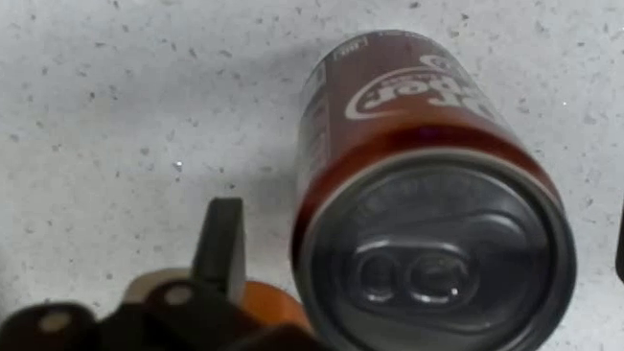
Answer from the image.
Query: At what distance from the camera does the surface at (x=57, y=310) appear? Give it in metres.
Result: about 0.108 metres
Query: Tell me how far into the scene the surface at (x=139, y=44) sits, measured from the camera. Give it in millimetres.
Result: about 222 millimetres
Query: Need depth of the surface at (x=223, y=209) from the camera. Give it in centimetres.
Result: about 14.7 centimetres
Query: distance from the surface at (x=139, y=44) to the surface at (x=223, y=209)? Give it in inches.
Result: about 3.8 inches
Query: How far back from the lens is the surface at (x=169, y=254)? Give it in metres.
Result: about 0.255 metres
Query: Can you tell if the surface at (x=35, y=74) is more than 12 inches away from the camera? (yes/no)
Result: no
